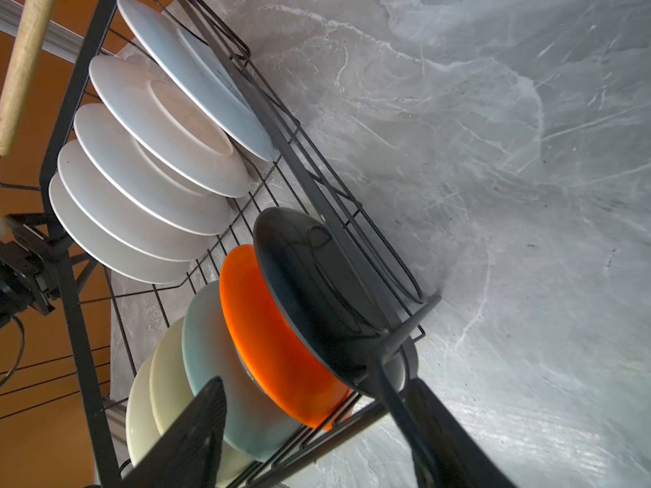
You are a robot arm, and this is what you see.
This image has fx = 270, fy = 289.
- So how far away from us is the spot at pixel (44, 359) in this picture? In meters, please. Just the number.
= 0.535
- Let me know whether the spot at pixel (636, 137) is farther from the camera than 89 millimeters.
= yes
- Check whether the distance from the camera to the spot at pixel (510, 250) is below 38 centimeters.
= yes
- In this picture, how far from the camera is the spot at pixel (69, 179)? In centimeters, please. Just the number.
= 24.1
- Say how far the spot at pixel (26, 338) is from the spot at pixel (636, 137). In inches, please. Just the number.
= 34.6
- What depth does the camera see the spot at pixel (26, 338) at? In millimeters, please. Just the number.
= 514
